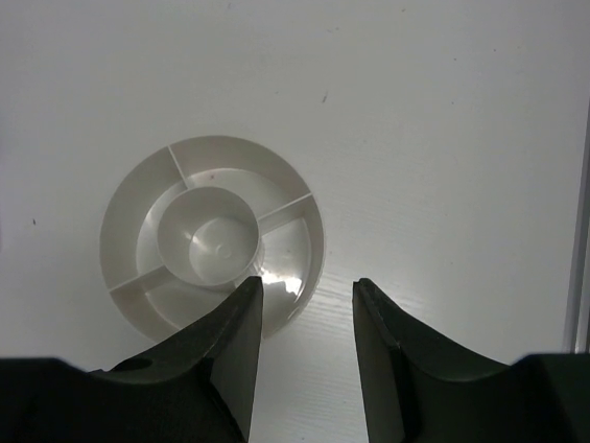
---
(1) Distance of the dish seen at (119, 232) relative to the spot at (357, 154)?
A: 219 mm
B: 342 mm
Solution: A
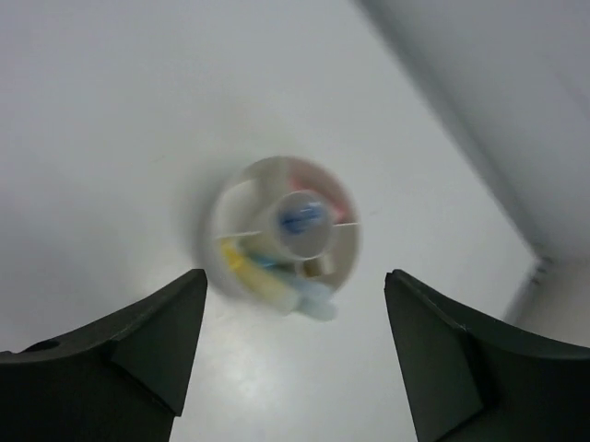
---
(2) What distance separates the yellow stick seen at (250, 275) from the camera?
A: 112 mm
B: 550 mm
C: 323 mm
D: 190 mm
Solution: C
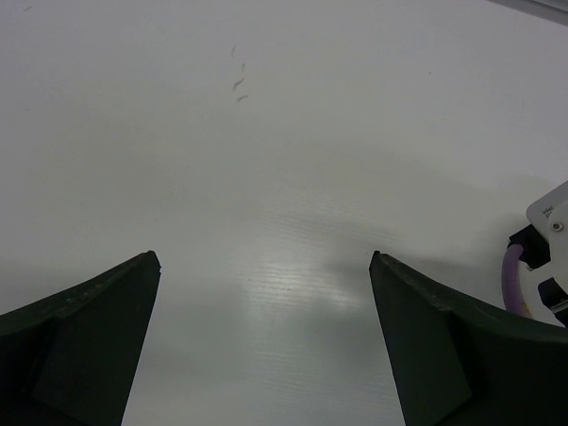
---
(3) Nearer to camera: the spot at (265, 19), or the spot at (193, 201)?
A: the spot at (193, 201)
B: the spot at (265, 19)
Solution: A
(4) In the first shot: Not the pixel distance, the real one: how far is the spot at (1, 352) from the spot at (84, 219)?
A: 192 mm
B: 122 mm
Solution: B
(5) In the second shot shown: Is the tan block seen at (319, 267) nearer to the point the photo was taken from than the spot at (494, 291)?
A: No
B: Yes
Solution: B
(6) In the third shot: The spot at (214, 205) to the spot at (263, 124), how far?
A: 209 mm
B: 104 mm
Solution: B
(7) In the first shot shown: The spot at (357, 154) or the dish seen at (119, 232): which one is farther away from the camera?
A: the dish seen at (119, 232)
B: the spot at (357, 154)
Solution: B
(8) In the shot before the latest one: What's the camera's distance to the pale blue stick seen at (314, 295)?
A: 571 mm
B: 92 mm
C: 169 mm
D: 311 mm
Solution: D
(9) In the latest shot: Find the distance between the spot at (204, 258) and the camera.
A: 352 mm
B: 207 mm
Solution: A
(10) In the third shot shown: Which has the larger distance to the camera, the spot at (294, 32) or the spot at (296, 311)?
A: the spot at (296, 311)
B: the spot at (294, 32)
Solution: B
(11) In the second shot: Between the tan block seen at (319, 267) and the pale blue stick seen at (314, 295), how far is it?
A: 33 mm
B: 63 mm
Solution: A
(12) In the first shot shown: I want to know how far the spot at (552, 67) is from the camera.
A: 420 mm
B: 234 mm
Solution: A
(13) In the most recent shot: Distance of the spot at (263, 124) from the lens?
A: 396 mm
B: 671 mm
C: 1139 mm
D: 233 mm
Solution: A
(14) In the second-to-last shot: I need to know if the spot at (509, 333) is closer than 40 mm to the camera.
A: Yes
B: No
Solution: B
